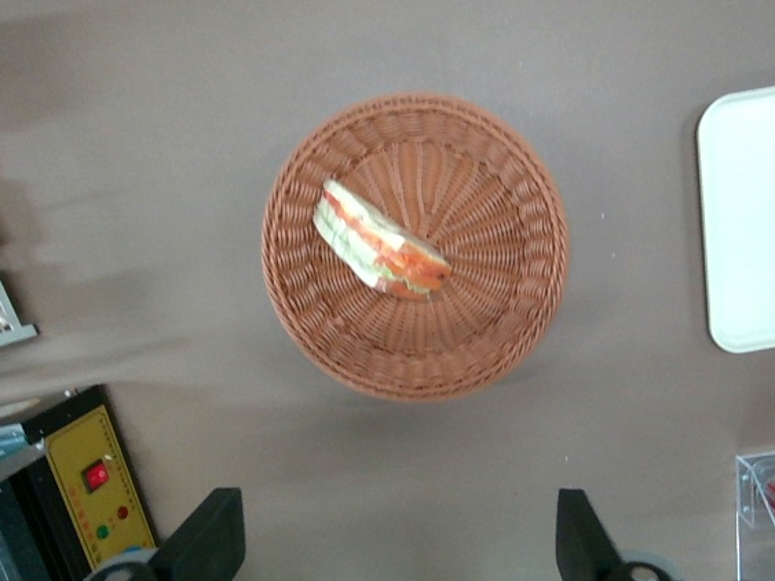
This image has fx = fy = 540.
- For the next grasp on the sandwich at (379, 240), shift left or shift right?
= left
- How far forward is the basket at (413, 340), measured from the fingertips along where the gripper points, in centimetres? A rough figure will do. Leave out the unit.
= 41
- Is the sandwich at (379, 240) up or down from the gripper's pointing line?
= up
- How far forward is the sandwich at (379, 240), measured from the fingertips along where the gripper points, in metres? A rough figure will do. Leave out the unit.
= 0.33
